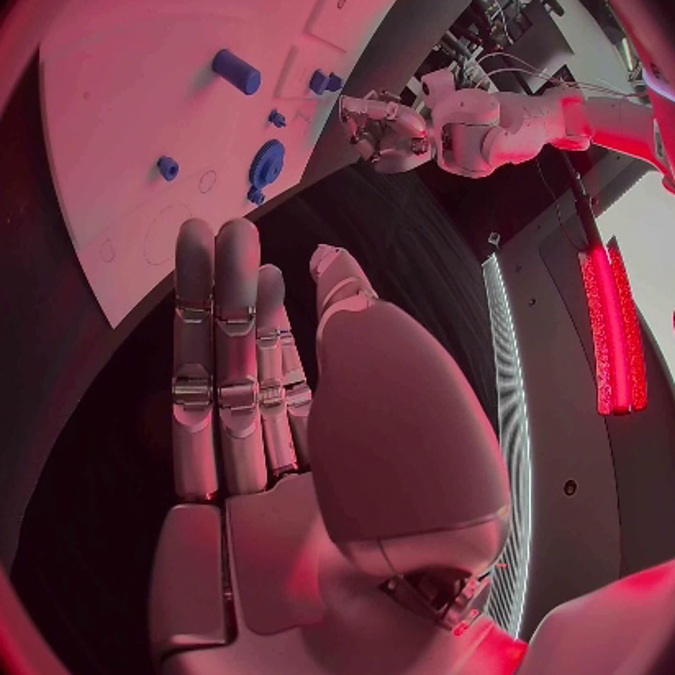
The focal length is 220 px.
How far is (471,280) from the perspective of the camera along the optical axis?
2322 mm

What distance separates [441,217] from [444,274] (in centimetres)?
98.1

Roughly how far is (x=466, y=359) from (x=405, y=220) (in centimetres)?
100.4

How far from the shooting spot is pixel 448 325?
4.937 ft

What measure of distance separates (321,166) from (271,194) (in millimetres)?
204

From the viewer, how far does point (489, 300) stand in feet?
8.51

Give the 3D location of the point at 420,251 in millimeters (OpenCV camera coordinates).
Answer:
(644, -538, 1600)

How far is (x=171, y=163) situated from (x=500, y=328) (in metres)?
3.10

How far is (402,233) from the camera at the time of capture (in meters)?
1.50

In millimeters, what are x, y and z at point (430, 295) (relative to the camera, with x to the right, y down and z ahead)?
(648, -236, 1457)

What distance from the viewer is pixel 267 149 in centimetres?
24.4

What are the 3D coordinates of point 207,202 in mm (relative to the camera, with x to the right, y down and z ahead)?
(-157, -131, 221)

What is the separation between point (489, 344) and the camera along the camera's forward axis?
6.903ft

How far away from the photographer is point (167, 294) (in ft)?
0.85

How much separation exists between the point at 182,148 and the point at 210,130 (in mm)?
31

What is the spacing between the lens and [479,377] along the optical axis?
163.5 cm

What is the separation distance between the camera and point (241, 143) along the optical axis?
0.20 m
